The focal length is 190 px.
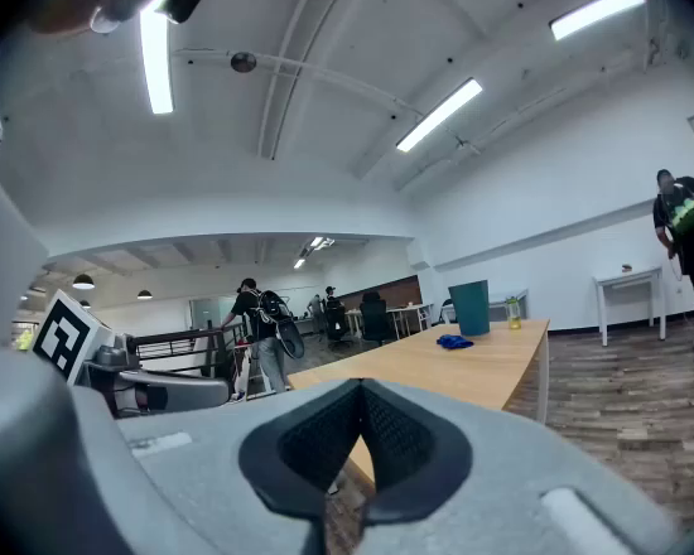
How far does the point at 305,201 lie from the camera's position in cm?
267.6

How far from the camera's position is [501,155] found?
6.862 ft

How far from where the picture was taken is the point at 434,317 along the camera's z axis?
11.508 ft

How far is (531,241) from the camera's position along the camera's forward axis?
1.972 metres

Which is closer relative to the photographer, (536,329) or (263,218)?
(536,329)

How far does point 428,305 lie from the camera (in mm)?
3559

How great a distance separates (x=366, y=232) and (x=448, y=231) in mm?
1538

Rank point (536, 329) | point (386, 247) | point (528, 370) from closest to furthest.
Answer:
point (528, 370) < point (536, 329) < point (386, 247)

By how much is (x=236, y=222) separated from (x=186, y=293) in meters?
4.462

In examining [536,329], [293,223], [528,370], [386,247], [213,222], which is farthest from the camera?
[386,247]

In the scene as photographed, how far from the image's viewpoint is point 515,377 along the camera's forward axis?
36.7 cm

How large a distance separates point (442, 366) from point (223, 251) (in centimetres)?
617.6

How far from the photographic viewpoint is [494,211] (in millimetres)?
2372

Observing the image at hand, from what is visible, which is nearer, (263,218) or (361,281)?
(263,218)

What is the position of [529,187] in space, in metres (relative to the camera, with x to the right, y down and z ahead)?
(2.526, -1.304, 1.843)

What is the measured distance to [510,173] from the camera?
2.038 metres

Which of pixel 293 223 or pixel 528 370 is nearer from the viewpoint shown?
pixel 528 370

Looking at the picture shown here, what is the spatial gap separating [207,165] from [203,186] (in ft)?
1.123

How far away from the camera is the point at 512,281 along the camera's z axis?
89.59 inches

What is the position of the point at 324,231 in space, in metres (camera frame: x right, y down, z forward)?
(-0.323, -0.667, 2.716)

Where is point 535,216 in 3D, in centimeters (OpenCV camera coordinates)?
(256.9, -87.3, 184.0)

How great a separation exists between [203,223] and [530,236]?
427.5 cm

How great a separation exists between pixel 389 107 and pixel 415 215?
2.247 m
